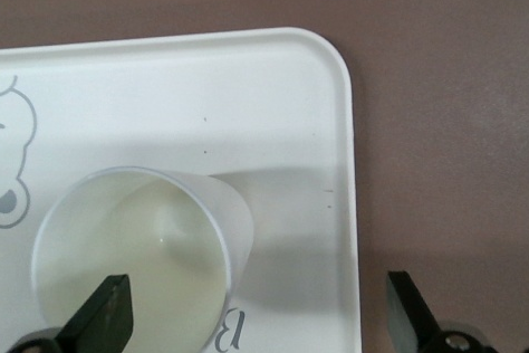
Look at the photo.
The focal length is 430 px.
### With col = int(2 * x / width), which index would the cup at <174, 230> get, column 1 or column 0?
Column 0.

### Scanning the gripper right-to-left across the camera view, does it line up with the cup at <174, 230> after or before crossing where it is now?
After.

